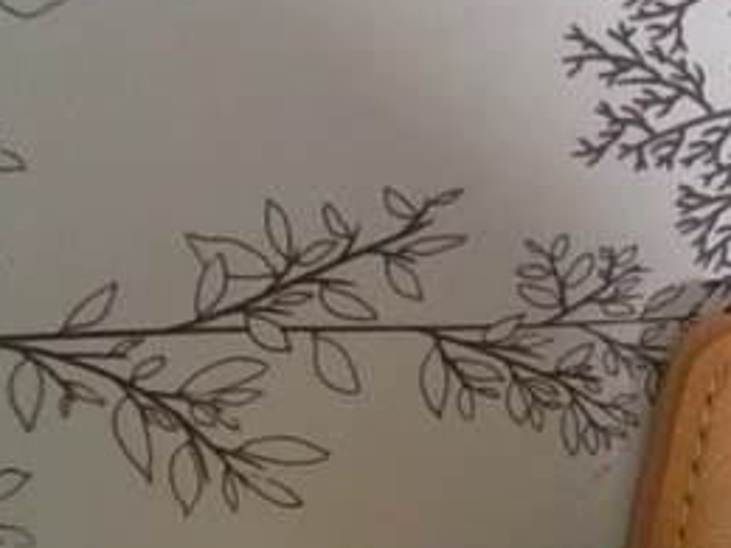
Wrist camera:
What's the range from the camera to pixel x=288, y=524, in centimeters? Format: JSON
Answer:
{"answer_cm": 8.8}
Estimate how far pixel x=265, y=189 lies from pixel x=85, y=181 in the physical scene. Answer in centimeters. Format: JSON
Answer:
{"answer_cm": 1.2}
How far back from the lens is pixel x=116, y=422, in centimeters? Format: JSON
Answer:
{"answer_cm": 8.5}
What distance separates pixel x=265, y=189 from the camera, in centimeters? Format: JSON
Answer:
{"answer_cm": 8.3}
Estimate how far from the lens pixel x=85, y=181 is. Answer in centimeters. Format: JSON
Answer:
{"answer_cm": 8.1}
Let me check the distance from pixel x=116, y=422 to pixel x=35, y=161. Answer in centimeters. Format: JSON
Answer:
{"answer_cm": 2.0}
